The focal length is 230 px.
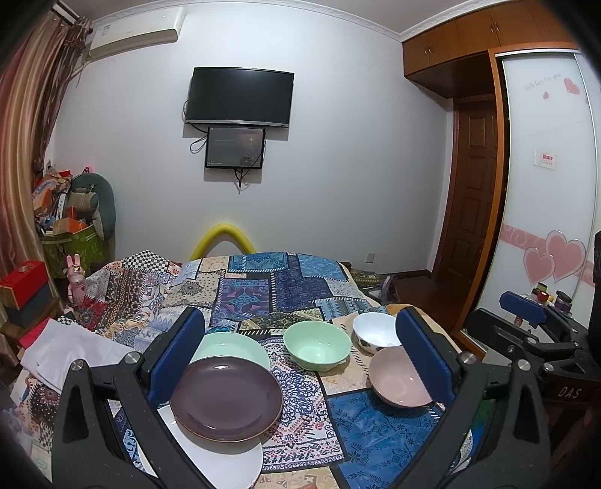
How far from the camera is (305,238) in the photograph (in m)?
1.814

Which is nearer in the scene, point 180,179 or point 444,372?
point 444,372

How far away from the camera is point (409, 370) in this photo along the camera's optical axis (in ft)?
1.301

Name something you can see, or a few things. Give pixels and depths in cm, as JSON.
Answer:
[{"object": "green plate", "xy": [229, 346], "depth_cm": 46.2}, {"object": "purple plate", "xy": [225, 399], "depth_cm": 31.4}, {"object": "cloth-covered bed", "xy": [282, 286], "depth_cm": 85.0}, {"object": "TV", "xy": [240, 96], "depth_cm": 128.9}, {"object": "green bowl", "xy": [317, 348], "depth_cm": 48.4}, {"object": "pink bowl", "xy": [398, 380], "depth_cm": 38.3}]

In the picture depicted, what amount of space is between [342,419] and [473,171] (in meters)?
2.236

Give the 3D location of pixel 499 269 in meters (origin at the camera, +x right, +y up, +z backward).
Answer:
(1.175, -0.157, -0.987)

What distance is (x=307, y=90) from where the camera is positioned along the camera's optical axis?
4.753 ft

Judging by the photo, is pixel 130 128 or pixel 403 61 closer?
pixel 130 128

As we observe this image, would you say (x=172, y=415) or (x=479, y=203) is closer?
(x=172, y=415)

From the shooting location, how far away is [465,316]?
118.2 cm

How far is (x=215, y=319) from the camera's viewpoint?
0.638 metres

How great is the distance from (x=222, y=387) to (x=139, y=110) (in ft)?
5.840

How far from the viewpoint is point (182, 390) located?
0.298m

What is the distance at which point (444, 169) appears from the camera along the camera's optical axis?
6.576 feet

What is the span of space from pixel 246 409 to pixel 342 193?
1679 millimetres

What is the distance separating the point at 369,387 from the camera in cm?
36.4

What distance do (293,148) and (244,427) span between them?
1628 millimetres

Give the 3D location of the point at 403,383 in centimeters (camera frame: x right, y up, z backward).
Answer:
(20.9, -28.5, -37.2)
